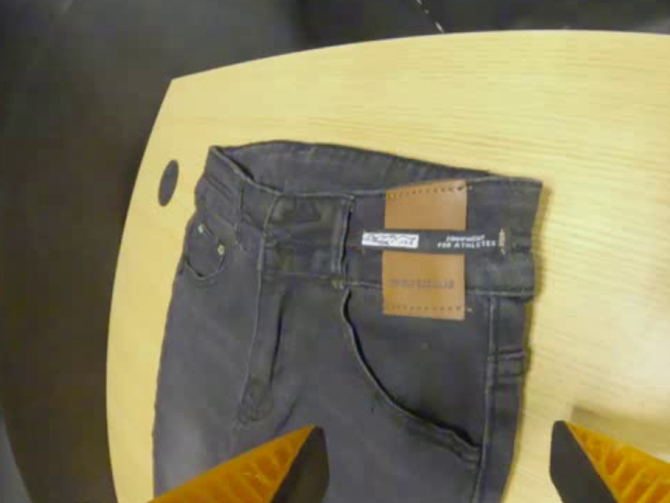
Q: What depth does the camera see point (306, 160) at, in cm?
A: approximately 28 cm
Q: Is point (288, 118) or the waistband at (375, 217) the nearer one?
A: the waistband at (375, 217)
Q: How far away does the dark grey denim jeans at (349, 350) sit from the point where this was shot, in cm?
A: approximately 23 cm
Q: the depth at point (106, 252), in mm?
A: approximately 548 mm
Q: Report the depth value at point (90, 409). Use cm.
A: approximately 56 cm
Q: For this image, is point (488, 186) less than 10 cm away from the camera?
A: no
